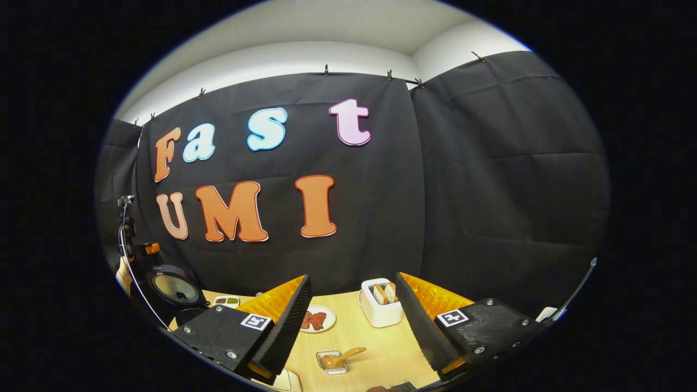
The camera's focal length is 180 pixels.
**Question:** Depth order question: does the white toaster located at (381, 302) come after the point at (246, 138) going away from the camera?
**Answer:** No.

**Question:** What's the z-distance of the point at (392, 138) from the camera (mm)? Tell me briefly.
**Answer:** The point at (392, 138) has a depth from the camera of 778 mm.

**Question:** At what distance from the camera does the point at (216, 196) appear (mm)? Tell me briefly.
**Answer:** From where the picture was taken, the point at (216, 196) is about 609 mm away.

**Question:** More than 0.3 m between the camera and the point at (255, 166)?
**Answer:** Yes.

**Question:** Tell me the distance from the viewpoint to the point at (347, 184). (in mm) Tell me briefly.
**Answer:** The point at (347, 184) lies at roughly 748 mm from the camera.

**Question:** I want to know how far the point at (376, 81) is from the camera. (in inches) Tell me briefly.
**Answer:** Seen from the camera, the point at (376, 81) lies at a depth of 28.9 in.

